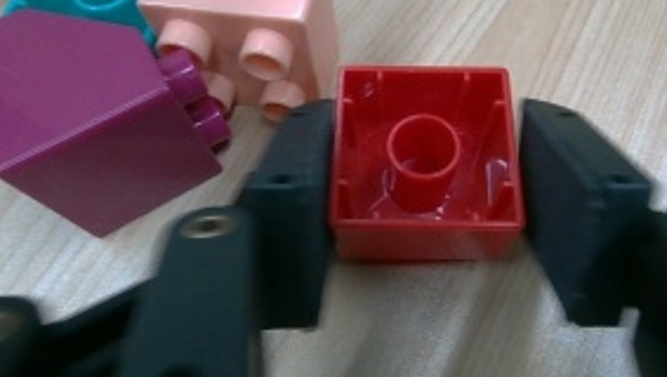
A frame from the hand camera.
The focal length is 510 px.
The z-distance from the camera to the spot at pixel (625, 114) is eleven centimetres.
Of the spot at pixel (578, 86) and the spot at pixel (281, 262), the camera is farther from the spot at pixel (578, 86).
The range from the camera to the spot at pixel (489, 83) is nine centimetres.
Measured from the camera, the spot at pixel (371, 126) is ten centimetres away.
